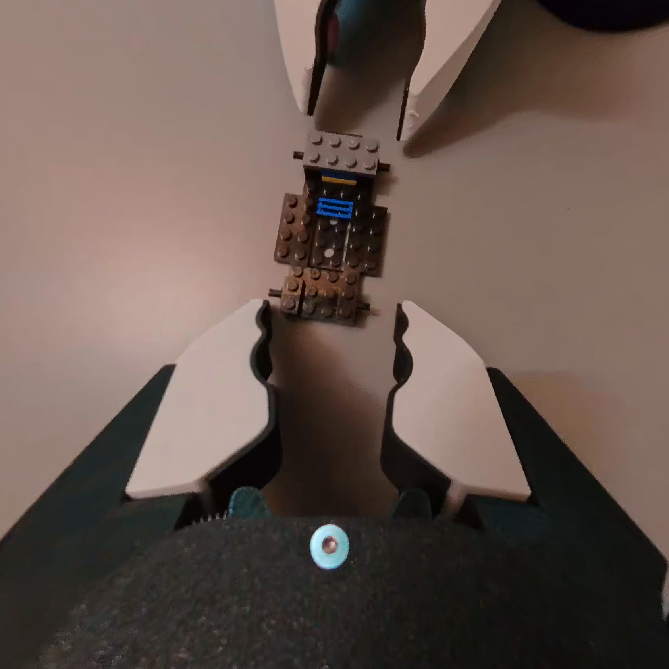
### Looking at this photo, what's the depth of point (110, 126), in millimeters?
About 154 mm

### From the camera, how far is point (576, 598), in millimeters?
About 48 mm

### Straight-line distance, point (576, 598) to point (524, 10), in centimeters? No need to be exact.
About 24 cm

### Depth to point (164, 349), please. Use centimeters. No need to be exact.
About 15 cm

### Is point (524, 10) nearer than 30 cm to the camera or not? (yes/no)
Yes

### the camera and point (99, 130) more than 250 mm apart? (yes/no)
No

